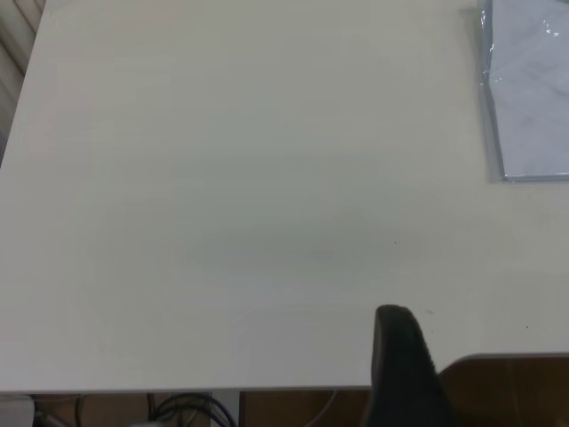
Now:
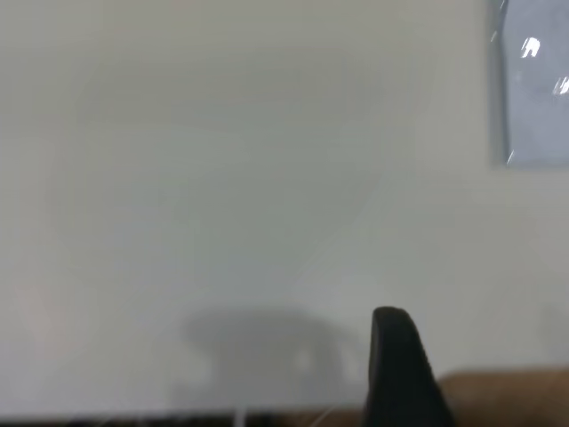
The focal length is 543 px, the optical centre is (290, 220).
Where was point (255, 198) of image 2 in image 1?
[279, 208]
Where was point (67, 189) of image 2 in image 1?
[118, 201]
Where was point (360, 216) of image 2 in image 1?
[372, 223]
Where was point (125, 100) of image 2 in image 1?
[172, 134]
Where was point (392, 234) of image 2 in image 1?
[402, 237]
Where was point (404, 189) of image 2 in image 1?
[411, 200]
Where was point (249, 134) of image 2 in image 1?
[275, 158]
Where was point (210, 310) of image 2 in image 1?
[236, 301]
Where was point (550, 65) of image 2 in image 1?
[533, 102]
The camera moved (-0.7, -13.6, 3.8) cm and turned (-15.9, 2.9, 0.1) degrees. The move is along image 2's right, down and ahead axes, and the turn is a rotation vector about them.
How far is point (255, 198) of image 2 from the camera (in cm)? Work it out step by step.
In image 1: (279, 208)
Lens distortion: small
With the camera's turn undone = (279, 208) rotated by (15.9, -2.9, -0.1) degrees = (250, 52)
Shift in y = 52 − 198 = -146 px
Pixels from centre = 52 − 220 = -168 px
Depth = (focal length × move down − pixels from centre × move ahead) ÷ shift = (543 × (-13.6) − (-168) × 3.8) ÷ (-146) = (-7384.8 − (-638.4)) ÷ (-146) = -6746.4 ÷ (-146) = 46.2 cm
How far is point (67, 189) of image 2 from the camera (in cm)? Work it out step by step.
In image 1: (118, 201)
Lens distortion: small
With the camera's turn undone = (118, 201) rotated by (15.9, -2.9, -0.1) degrees = (77, 43)
Shift in y = 43 − 189 = -146 px
Pixels from centre = 43 − 220 = -177 px
Depth = (focal length × move down − pixels from centre × move ahead) ÷ shift = (543 × (-13.6) − (-177) × 3.8) ÷ (-146) = (-7384.8 − (-672.6)) ÷ (-146) = -6712.2 ÷ (-146) = 46.0 cm
